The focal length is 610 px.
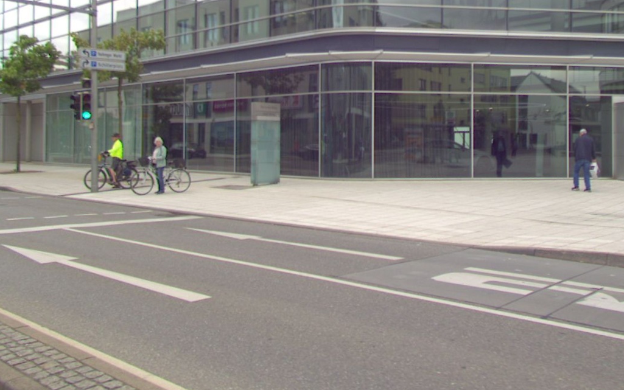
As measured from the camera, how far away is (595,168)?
17922mm

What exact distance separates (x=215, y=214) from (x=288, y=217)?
190 cm

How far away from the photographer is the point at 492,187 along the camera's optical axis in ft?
63.8

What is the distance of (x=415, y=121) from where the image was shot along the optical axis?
7765 centimetres

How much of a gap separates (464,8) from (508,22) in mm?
1637

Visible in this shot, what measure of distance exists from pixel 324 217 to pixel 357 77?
925 cm

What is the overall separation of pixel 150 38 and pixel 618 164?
58.3ft

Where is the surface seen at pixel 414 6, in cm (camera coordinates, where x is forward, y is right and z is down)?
(2044, 357, -636)

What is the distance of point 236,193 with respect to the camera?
18559 millimetres

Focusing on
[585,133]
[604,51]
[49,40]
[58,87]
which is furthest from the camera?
[49,40]

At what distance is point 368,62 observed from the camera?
829 inches

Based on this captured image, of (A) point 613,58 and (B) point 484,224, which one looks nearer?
(B) point 484,224

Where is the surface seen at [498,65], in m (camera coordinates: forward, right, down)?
(21.78, 6.90, -4.63)

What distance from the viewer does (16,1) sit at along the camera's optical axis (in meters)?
17.5

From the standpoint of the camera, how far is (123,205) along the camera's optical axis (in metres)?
16.4

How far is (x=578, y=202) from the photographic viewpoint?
52.0 feet

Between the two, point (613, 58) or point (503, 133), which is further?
point (503, 133)

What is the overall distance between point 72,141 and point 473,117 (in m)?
23.5

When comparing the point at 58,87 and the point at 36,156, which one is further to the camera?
the point at 36,156

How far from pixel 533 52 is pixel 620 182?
5.36m

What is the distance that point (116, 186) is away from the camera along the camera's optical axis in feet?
68.0

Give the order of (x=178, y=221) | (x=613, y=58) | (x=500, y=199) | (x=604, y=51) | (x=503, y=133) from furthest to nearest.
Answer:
(x=503, y=133), (x=604, y=51), (x=613, y=58), (x=500, y=199), (x=178, y=221)

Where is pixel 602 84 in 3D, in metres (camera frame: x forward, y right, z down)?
(59.87, 29.69, -10.87)
